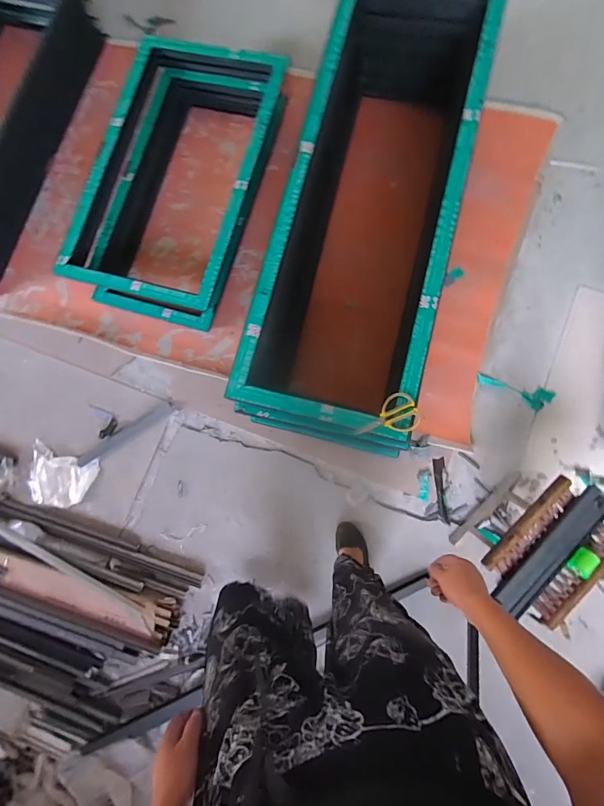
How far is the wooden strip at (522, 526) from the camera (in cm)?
102.8
